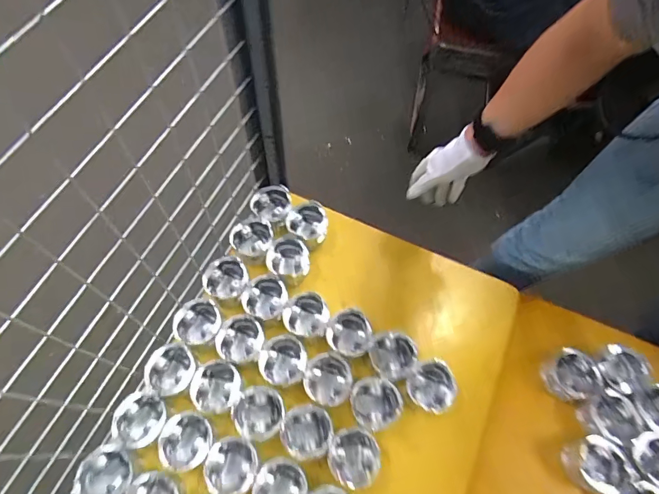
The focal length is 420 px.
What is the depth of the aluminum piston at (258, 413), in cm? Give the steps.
Edge pixels: (258, 385), (258, 441)
Real size ≈ 8.0 cm
Apparent size = 441 - 385 = 56 px
Distance = focal length * real size / apparent size = 420 * 8.0 / 56 = 60.0 cm
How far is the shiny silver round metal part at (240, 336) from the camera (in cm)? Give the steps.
Edge pixels: (240, 315), (240, 365)
Real size ≈ 7.8 cm
Apparent size = 365 - 315 = 50 px
Distance = focal length * real size / apparent size = 420 * 7.8 / 50 = 65.5 cm
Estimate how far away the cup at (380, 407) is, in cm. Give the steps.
Edge pixels: (376, 376), (376, 431)
Real size ≈ 8.2 cm
Apparent size = 431 - 376 = 55 px
Distance = focal length * real size / apparent size = 420 * 8.2 / 55 = 62.6 cm
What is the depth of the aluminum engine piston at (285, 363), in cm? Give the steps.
Edge pixels: (283, 334), (283, 386)
Real size ≈ 8.0 cm
Apparent size = 386 - 334 = 52 px
Distance = focal length * real size / apparent size = 420 * 8.0 / 52 = 64.6 cm
